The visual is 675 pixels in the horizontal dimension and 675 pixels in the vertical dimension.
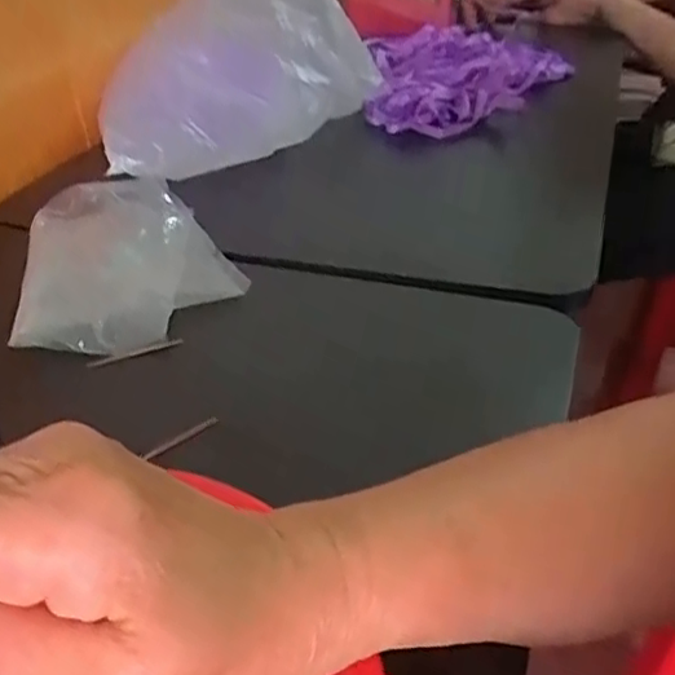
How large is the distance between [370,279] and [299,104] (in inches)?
9.59

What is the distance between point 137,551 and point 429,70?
0.790 m

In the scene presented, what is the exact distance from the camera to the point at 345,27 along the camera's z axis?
747 millimetres

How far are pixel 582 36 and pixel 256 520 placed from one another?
1.093 metres

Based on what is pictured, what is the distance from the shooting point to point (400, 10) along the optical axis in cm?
102.5

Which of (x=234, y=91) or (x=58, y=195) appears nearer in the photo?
(x=58, y=195)

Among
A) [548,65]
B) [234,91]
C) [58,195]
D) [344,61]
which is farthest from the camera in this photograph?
[548,65]

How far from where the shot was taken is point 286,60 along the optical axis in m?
0.664

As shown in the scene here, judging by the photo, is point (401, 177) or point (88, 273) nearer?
point (88, 273)

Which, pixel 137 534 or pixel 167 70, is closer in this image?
pixel 137 534

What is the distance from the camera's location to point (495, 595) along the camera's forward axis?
0.784 ft

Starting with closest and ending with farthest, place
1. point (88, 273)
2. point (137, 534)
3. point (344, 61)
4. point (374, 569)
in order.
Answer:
1. point (137, 534)
2. point (374, 569)
3. point (88, 273)
4. point (344, 61)

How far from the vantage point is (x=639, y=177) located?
3.237 feet

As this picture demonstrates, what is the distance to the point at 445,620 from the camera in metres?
0.229

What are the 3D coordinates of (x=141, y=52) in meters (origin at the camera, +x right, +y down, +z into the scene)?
(-0.163, -0.237, 0.618)

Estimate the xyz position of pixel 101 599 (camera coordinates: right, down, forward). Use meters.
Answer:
(-0.049, 0.055, 0.153)

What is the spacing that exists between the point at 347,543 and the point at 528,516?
0.254ft

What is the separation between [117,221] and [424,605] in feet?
1.416

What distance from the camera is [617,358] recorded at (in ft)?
4.907

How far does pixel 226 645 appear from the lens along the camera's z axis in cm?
16.6

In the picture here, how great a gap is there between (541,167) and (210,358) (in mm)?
461

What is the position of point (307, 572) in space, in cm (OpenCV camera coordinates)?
(-0.8, 6.2, 19.5)

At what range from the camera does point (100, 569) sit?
0.152 metres
